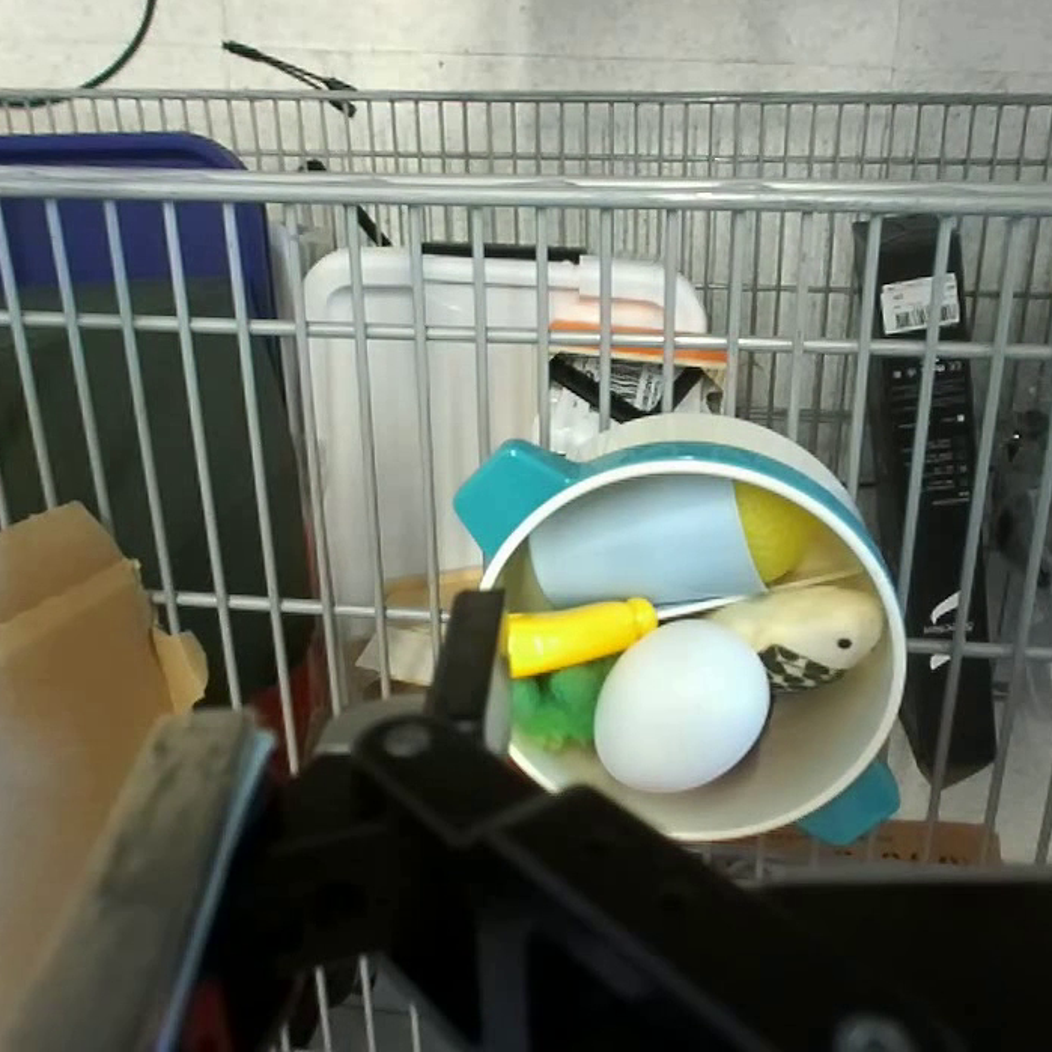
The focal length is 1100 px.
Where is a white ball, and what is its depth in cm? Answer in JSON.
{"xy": [685, 688], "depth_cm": 29.9}
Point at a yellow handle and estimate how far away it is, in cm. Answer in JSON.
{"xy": [572, 635], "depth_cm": 31.1}
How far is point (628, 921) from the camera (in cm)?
8.2
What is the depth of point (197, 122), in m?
1.052
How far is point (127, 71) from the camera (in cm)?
105.3
